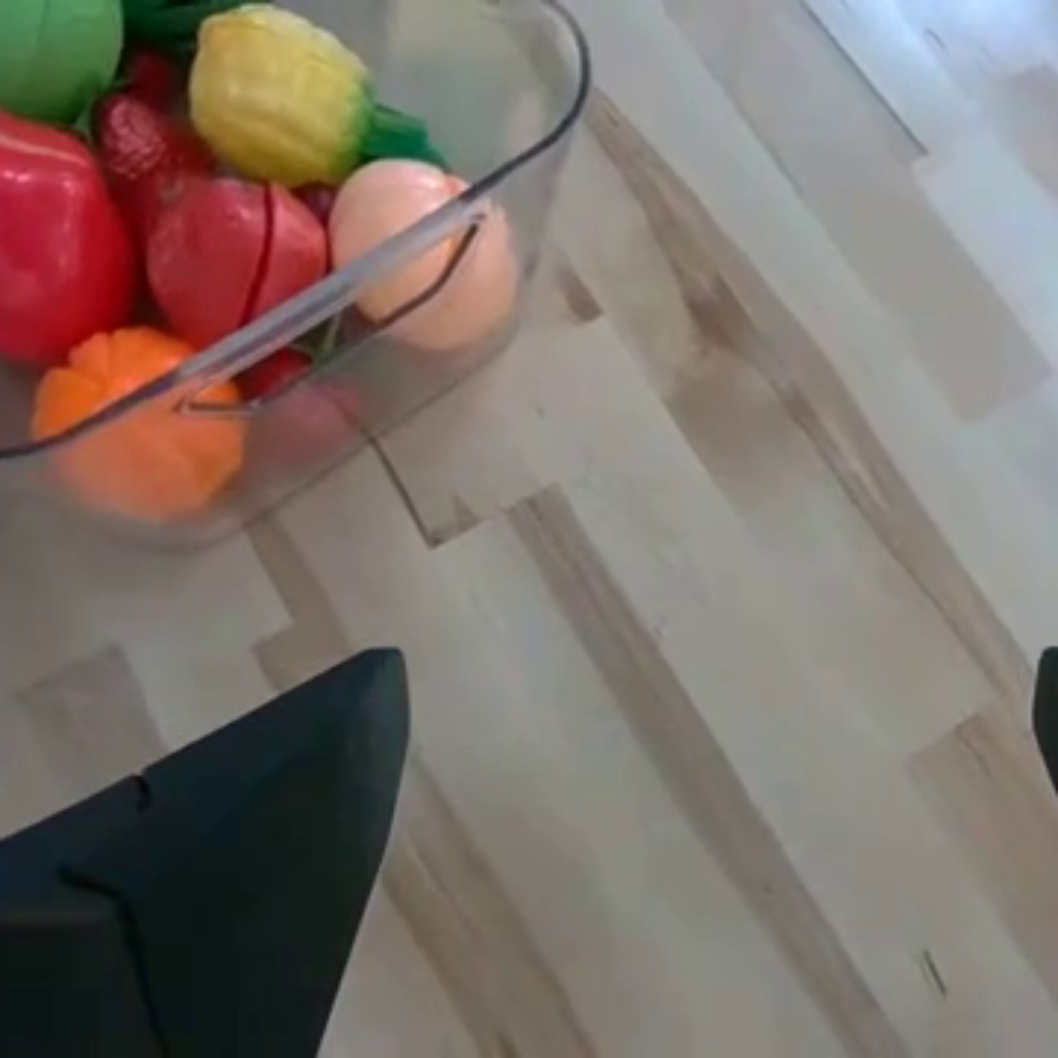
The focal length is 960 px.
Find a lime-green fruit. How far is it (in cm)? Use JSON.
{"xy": [22, 57], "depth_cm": 25.9}
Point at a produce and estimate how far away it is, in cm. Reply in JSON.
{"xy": [7, 248], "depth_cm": 23.9}
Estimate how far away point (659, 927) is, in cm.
26.5
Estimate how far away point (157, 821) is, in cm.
6.5
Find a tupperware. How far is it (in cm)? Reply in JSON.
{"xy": [477, 60], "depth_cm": 34.5}
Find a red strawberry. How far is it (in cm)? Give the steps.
Position in the image: (151, 148)
Opposite edges: (108, 187), (172, 118)
Size in pixels = sqrt((172 - 108)**2 + (187 - 118)**2) = 94 px
True size ~ 2.7 cm
Depth = focal length * true size / size in pixels = 960 * 2.7 / 94 = 27.6 cm
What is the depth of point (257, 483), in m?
0.28
